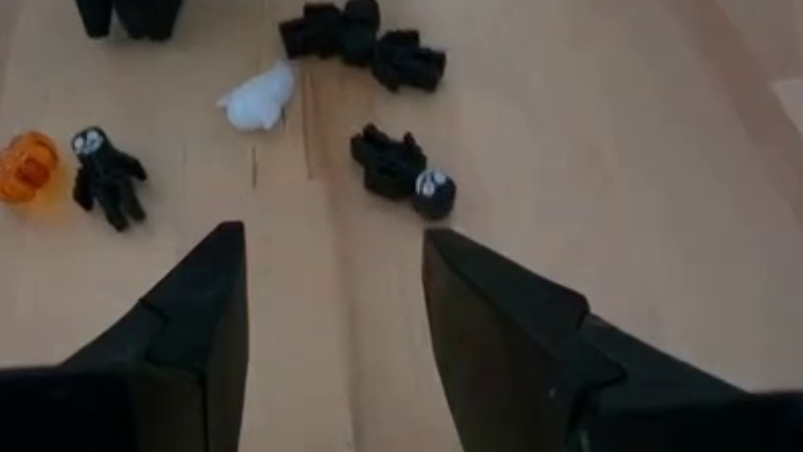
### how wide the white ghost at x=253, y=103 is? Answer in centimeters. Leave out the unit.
1.6

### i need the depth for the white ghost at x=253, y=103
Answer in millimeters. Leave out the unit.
197

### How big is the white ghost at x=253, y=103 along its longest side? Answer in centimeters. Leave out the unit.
2.4

